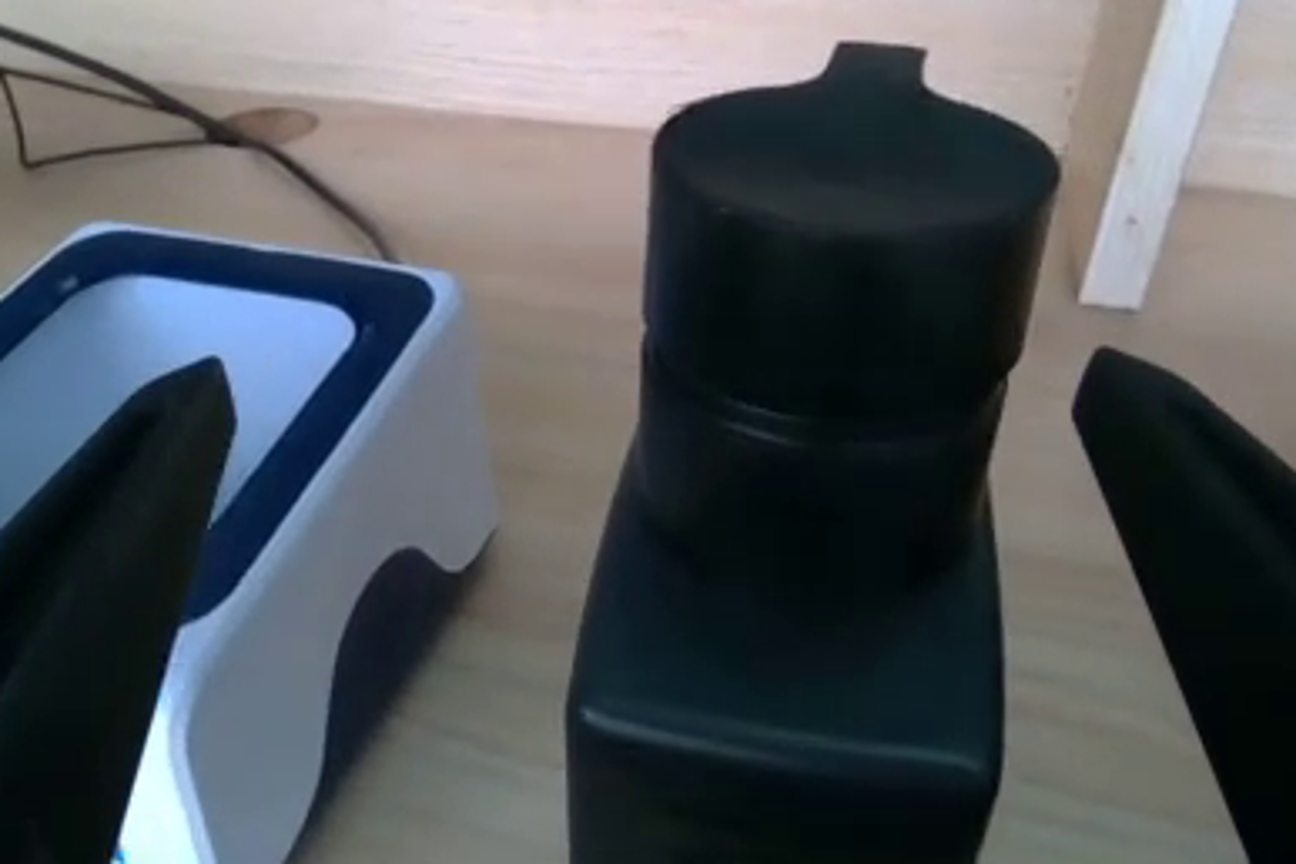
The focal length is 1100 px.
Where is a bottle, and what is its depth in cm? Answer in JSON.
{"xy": [781, 708], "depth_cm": 8.2}
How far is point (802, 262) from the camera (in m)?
0.072
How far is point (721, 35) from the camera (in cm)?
41.6
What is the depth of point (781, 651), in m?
0.086
